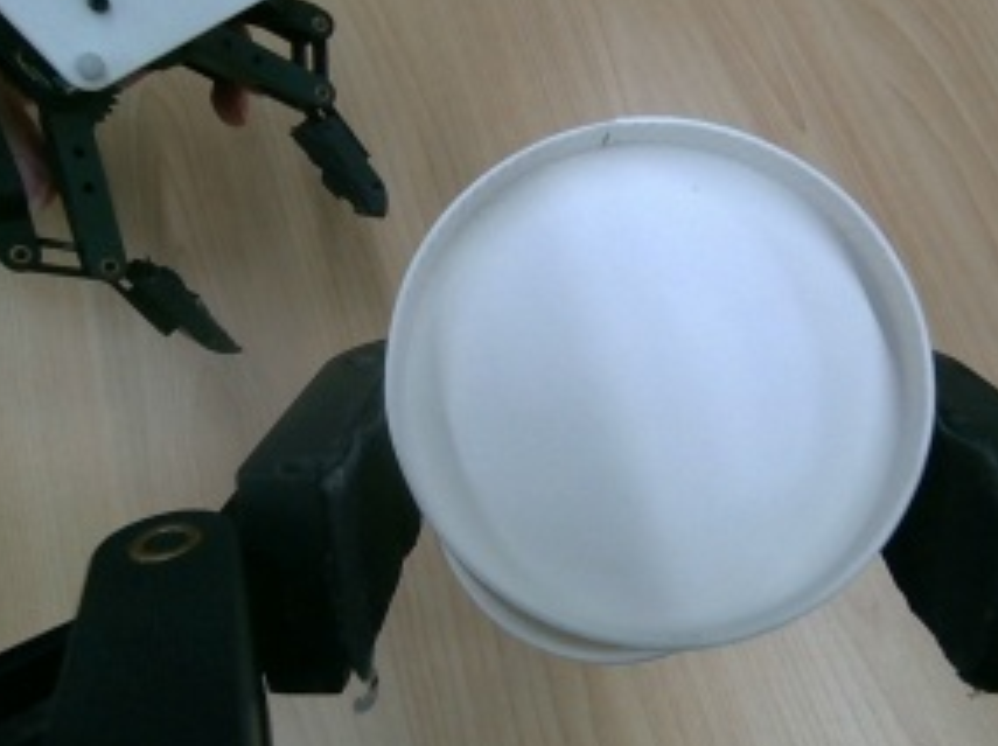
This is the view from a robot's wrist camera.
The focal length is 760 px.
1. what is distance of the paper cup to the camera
7.8 centimeters
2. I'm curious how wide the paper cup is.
5.5 centimeters
